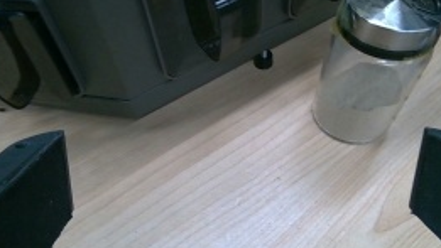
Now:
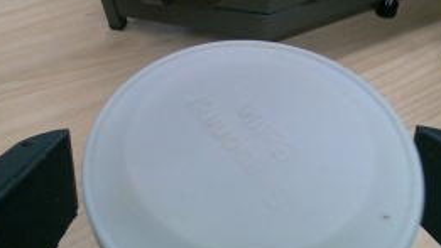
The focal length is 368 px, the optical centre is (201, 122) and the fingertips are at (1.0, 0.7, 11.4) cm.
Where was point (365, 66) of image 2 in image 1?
[237, 131]
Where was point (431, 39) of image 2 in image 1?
[303, 91]
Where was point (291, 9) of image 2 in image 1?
[153, 89]
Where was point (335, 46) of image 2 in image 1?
[210, 109]
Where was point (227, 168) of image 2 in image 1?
out of view
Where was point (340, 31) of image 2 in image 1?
[217, 90]
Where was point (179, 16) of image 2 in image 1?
[51, 101]
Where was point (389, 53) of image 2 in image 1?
[261, 112]
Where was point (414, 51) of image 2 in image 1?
[285, 107]
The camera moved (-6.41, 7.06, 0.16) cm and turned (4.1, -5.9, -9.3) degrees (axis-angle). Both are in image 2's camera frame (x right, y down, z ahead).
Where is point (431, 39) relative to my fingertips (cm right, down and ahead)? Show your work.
Same point in image 1: (303, 91)
Lens distortion: small
Without the rotation = (303, 91) rotated by (-4.1, 5.9, 9.3) degrees = (346, 137)
Shift in y = 137 − 39 = 98 px
Pixels from centre = 137 − 122 = 15 px
Depth = (focal length × move down − pixels from centre × move ahead) / shift = (368 × 7.06 − 15 × 0.16) / 98 = (2598.08 − 2.4) / 98 = 2595.68 / 98 = 26.5 cm
Right of the camera = (x − centre x) × depth / focal length = (431 − 201) × 26.5 / 368 = 16.6 cm
Down from the camera = (y − centre y) × depth / focal length = (39 − 122) × 26.5 / 368 = -6.0 cm
Offset = (right, down, depth) − fingertips = (16.6, -6.0, 26.5) − (1.0, 0.7, 11.4) = (15.6, -6.7, 15.1) cm
Between the fingers? no
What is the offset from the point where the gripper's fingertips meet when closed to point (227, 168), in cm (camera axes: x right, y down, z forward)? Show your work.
Same point in image 1: out of view, so can't triangulate
Depth ≈ 7.3 cm
Right of the camera = (x − centre x) × depth / focal length = (227 − 201) × 7.3 / 368 = 0.5 cm
Down from the camera = (y − centre y) × depth / focal length = (168 − 122) × 7.3 / 368 = 0.9 cm
Offset = (right, down, depth) − fingertips = (0.5, 0.9, 7.3) − (1.0, 0.7, 11.4) = (-0.5, 0.2, -4.1) cm
Between the fingers? maybe
